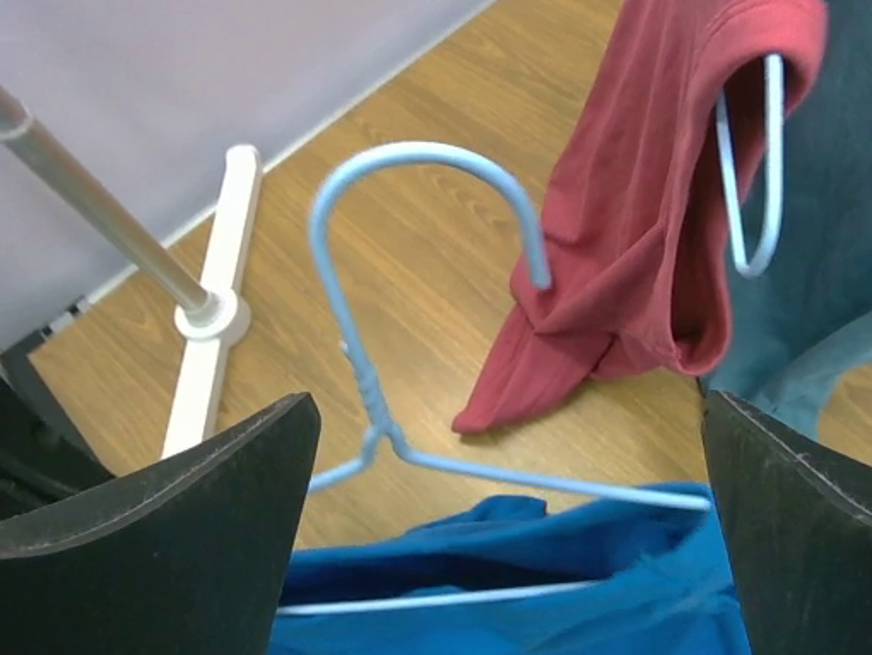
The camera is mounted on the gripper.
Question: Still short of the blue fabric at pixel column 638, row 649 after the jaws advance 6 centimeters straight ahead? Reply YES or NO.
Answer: NO.

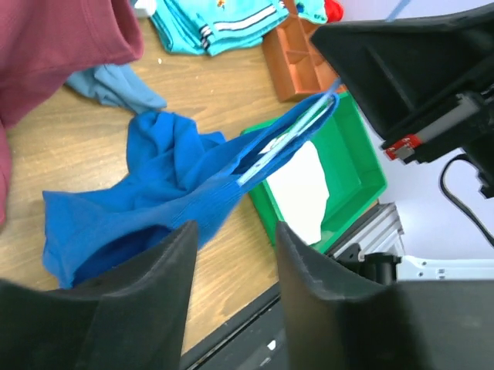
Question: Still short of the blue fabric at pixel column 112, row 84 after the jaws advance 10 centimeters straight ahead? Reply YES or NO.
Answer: YES.

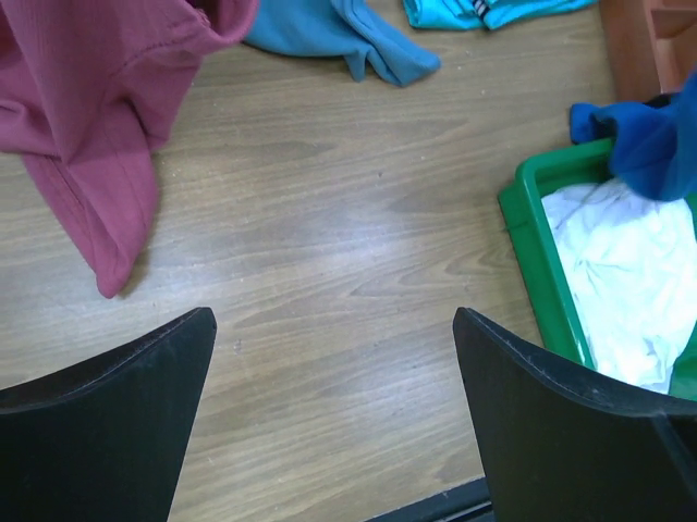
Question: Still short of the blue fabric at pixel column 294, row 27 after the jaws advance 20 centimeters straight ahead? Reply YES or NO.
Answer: YES.

